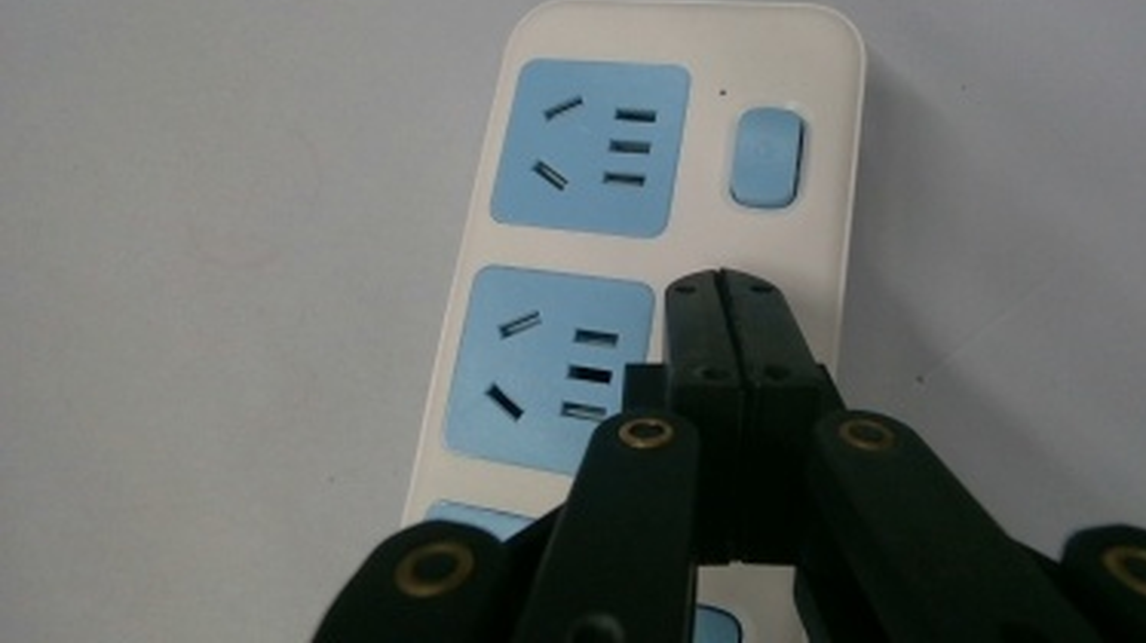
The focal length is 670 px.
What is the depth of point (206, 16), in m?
0.190
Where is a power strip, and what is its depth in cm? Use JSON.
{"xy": [669, 163], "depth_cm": 12.0}
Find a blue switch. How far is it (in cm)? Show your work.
Location: (770, 136)
Opposite edges: (761, 208), (773, 107)
Size in the image = √((773 - 761)² + (208 - 107)²) = 102 px
Actual size ≈ 1.8 cm
Distance from the camera = focal length × actual size / size in the image = 670 × 1.8 / 102 = 11.8 cm
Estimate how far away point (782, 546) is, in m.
0.071
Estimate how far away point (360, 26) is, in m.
0.178
